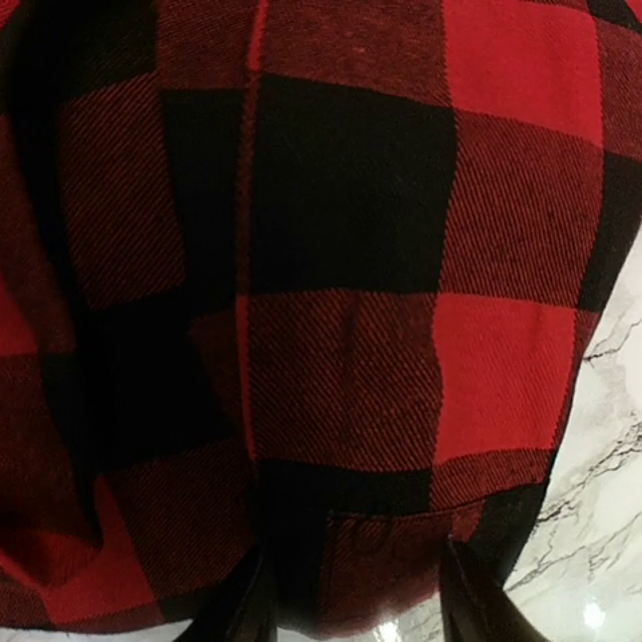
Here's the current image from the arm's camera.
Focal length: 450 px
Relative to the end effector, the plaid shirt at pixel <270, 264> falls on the left.
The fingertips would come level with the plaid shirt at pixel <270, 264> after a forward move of 1 centimeter.
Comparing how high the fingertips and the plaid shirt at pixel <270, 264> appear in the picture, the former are lower.
